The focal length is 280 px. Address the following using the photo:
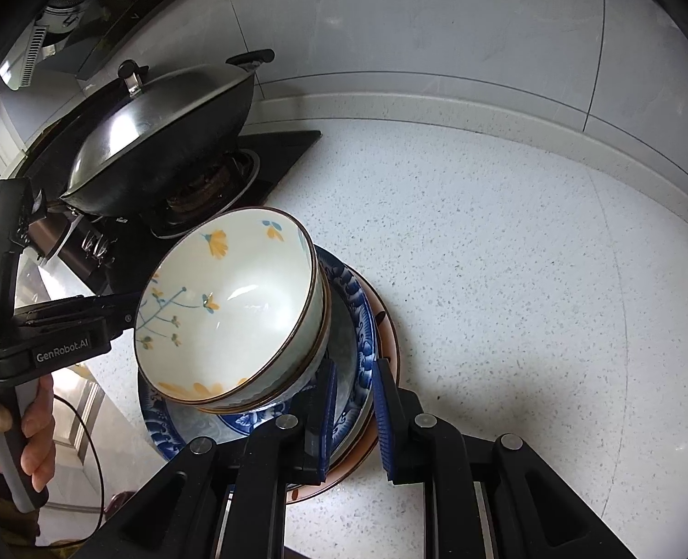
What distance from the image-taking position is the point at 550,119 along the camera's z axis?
0.292 metres

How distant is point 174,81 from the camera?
24.3 centimetres

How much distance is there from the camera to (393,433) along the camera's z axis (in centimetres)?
7.6

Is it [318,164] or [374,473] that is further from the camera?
[318,164]

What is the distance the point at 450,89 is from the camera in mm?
348

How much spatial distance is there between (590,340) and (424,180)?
0.765ft

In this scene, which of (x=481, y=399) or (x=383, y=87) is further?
(x=383, y=87)

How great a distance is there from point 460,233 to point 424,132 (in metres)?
0.204

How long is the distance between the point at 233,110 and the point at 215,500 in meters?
0.374

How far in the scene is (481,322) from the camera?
190 mm

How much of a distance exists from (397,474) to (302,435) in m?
0.031

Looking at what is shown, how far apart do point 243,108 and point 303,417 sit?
370mm

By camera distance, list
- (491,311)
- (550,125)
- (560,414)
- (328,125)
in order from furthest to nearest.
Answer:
(328,125)
(550,125)
(491,311)
(560,414)

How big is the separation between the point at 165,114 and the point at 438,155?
12.74 inches

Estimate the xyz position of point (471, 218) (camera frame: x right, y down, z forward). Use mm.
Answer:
(122, -60, 251)

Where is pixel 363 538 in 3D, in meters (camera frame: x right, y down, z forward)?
(0.011, 0.164, 0.125)

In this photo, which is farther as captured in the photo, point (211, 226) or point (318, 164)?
point (318, 164)

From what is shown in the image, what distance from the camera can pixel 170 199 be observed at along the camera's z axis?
1.125 feet

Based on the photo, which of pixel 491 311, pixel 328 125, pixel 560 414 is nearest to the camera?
pixel 560 414

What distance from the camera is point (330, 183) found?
31.5 centimetres

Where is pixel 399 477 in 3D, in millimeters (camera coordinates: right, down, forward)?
(16, 56, 65)

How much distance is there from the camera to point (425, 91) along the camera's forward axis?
0.369 metres

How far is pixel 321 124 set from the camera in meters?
0.422
